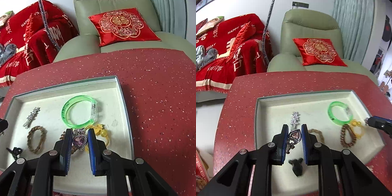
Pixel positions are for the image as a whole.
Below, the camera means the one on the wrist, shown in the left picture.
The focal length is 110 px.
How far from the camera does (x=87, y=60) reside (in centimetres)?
34.4

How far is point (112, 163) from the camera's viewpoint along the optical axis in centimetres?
6.3

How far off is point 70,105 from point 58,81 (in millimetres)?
113

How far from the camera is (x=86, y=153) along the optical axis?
0.541 feet

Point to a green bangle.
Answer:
[77, 111]

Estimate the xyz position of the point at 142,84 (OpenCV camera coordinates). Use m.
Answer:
(0.108, -0.034, 0.246)

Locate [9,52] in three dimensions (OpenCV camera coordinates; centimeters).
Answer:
(-105.4, -60.5, 90.6)

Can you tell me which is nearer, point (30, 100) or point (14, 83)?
point (30, 100)

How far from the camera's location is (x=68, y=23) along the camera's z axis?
3.303ft

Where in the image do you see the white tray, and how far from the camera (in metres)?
(124,108), 0.179 metres

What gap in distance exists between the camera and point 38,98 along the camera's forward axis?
10.06 inches

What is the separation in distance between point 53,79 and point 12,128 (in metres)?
0.19

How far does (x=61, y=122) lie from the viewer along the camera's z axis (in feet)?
0.68

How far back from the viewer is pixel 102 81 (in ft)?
0.76

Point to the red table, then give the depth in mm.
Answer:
[161, 90], 226 mm

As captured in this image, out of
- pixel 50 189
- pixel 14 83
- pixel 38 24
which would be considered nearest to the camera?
pixel 50 189

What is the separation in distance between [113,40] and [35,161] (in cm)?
67.0

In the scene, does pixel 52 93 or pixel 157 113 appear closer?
pixel 157 113

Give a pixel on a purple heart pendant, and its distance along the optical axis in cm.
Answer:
(79, 142), 11.6 cm

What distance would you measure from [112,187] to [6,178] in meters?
0.06

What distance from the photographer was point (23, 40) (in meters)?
0.97
